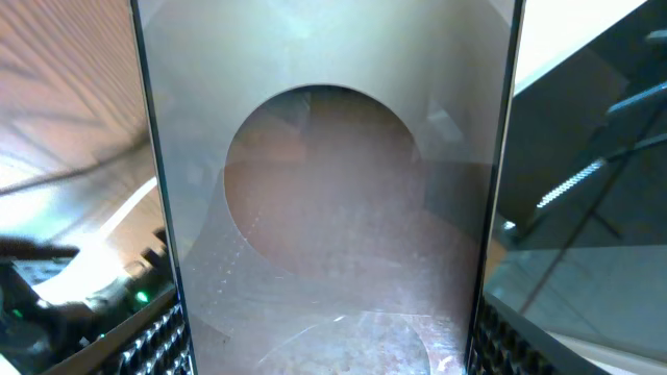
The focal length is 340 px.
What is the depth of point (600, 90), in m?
1.02
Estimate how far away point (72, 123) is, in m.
0.38
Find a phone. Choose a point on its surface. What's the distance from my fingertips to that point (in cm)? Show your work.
Where the fingertips would meet: pixel (332, 307), depth ≈ 9.5 cm
Phone: pixel (327, 104), depth ≈ 7.6 cm
Ahead = object depth - fingertip depth = 7.6 - 9.5 = -1.9 cm
Right of the fingertips ≈ -0.1 cm
Down from the fingertips ≈ -5.2 cm
Distance = √(ahead² + right² + down²) = √((-1.9)² + (-0.1)² + (-5.2)²) = 5.5 cm
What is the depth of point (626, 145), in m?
1.10
